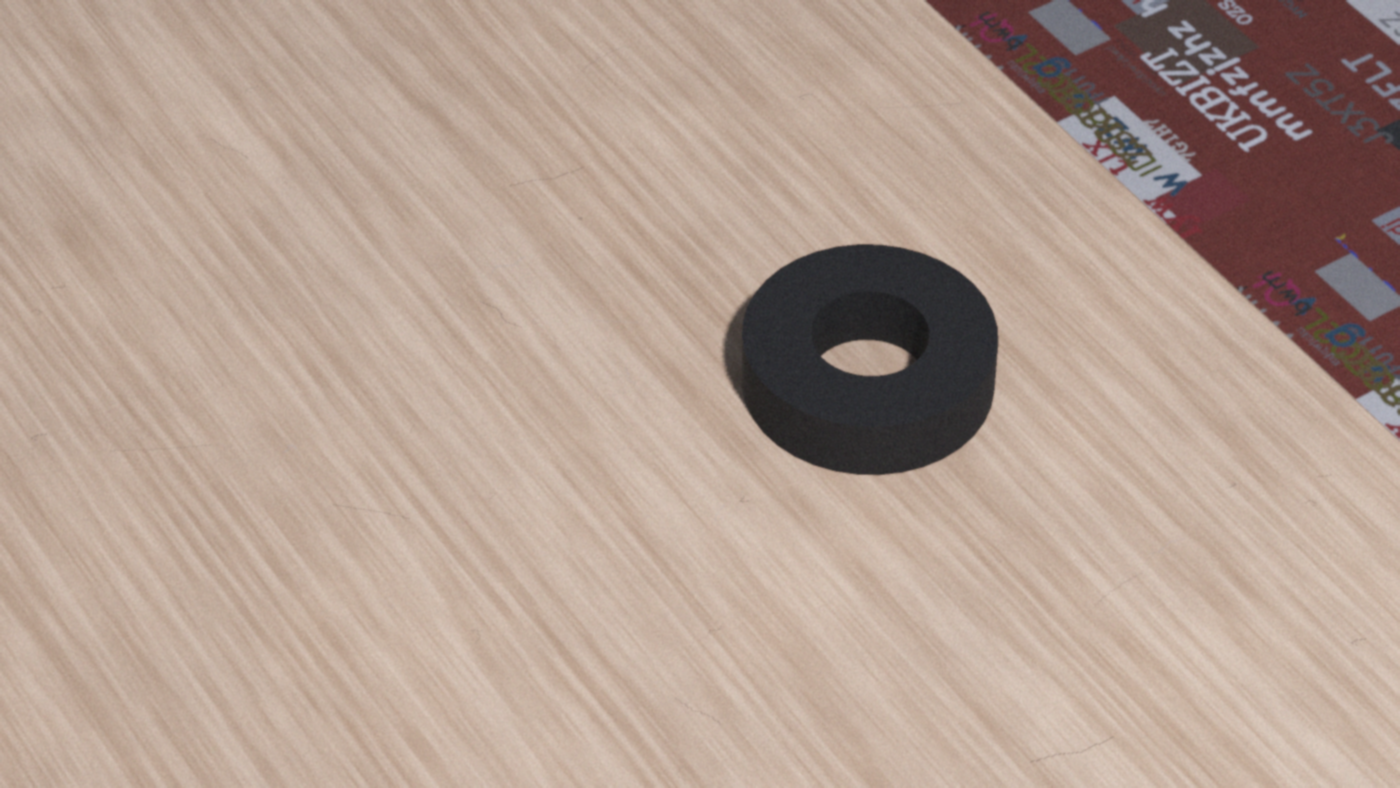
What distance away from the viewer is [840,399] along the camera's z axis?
3.096 feet

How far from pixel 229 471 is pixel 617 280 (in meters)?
0.125

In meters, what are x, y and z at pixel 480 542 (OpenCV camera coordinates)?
(-0.058, 0.039, 0.935)

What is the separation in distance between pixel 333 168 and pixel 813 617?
8.57 inches

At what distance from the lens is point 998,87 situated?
41.64 inches

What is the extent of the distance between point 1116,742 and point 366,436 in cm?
22.0

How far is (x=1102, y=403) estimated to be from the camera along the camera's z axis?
3.177ft

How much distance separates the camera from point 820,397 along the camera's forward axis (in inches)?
37.17

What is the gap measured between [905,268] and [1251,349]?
0.098m

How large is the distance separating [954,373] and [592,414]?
99mm

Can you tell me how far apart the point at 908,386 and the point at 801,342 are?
33mm

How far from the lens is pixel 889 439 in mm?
941

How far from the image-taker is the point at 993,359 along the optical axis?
95.3 cm

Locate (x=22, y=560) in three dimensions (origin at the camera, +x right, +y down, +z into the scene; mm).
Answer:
(-177, 43, 931)

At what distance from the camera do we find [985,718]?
894 mm

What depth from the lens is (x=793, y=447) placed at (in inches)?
37.52

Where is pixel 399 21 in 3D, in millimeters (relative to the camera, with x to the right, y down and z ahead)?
(-91, -113, 1079)

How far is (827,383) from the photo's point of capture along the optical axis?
948mm
